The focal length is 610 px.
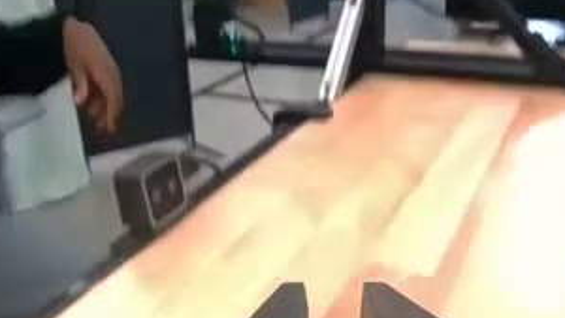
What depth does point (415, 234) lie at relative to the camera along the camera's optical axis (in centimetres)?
42.7

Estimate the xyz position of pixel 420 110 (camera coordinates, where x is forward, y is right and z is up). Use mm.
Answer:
(664, 149, 52)

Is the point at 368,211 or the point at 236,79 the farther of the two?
the point at 236,79

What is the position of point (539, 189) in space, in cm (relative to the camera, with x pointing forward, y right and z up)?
(47.9, 20.2, -2.4)

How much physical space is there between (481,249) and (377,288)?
1.074 ft

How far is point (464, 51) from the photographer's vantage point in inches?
31.22

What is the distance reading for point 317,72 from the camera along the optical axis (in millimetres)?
824

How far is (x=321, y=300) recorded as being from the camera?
0.363 meters

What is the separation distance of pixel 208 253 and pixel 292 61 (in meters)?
0.486

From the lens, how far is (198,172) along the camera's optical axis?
49.2cm

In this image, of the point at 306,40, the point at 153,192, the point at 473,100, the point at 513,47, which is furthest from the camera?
the point at 306,40

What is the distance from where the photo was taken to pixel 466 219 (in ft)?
1.450

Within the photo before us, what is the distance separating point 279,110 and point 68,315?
359 mm

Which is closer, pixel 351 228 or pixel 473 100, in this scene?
pixel 351 228

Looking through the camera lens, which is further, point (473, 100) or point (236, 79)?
point (236, 79)

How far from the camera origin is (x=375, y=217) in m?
0.453

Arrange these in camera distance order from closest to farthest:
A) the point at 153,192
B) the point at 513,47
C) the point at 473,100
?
the point at 153,192 < the point at 473,100 < the point at 513,47

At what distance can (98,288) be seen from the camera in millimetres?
388

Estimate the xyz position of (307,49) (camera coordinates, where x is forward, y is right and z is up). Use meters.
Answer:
(0.853, 0.035, 0.149)

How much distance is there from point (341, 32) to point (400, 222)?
365 millimetres

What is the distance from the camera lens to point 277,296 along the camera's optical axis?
0.098 meters

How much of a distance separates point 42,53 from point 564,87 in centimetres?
59.9

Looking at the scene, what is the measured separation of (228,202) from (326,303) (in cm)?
15.5
